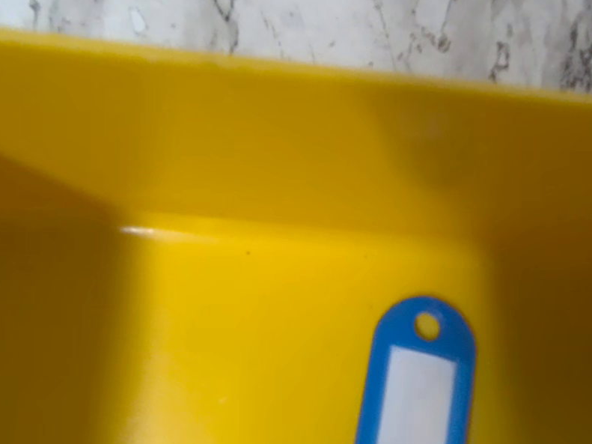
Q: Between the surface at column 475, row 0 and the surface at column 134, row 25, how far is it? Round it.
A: Approximately 0.08m.
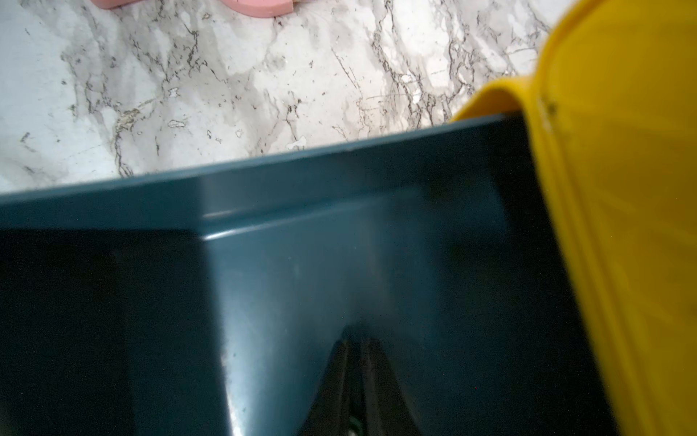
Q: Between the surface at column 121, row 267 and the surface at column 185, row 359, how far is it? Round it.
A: Approximately 0.04m.
